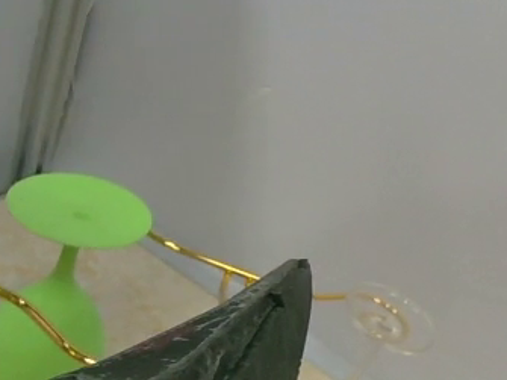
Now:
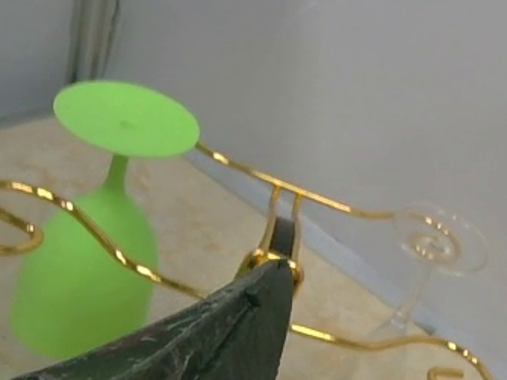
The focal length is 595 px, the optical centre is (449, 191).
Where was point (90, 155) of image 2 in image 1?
[35, 241]
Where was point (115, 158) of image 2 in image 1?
[65, 248]
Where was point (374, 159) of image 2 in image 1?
[326, 238]
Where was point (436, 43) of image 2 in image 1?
[385, 127]
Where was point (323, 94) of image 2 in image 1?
[275, 176]
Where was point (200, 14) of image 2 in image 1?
[154, 99]
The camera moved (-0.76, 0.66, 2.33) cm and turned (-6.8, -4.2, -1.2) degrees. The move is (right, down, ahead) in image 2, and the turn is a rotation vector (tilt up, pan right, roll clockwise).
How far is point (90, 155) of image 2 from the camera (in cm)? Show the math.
Same point in image 1: (35, 241)
Lens distortion: too large to triangulate
Depth by eye ≈ 67.2 cm
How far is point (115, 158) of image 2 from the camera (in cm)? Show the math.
Same point in image 1: (65, 248)
Lens distortion: too large to triangulate
Depth by eye ≈ 35.2 cm
